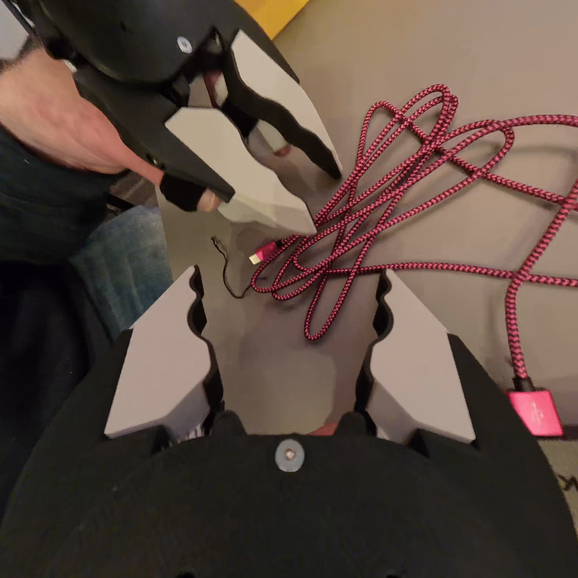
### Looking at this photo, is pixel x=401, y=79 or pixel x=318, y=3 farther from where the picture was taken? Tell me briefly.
That would be pixel x=318, y=3.

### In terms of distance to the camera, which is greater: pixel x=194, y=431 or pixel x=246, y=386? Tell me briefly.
Pixel x=246, y=386.

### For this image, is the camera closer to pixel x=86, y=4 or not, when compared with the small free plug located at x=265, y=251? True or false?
true

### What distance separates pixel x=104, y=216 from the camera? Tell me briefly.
The depth is 0.253 metres.

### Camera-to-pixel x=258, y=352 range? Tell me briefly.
The depth is 0.180 metres.

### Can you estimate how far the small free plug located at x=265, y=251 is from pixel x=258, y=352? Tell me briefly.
That's roughly 0.075 metres.

